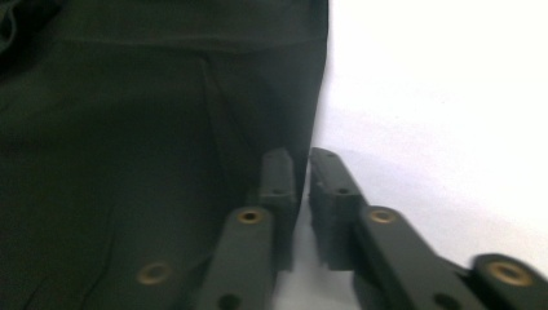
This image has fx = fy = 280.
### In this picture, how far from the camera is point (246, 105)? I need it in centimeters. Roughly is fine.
Around 13 centimeters

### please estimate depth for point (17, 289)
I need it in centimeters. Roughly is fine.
Around 10 centimeters

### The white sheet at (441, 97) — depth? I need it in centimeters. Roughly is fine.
Around 13 centimeters

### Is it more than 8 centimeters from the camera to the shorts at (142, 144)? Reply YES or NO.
YES

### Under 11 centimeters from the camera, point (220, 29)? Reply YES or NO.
NO

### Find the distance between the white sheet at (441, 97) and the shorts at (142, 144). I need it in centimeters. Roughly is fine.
Around 13 centimeters

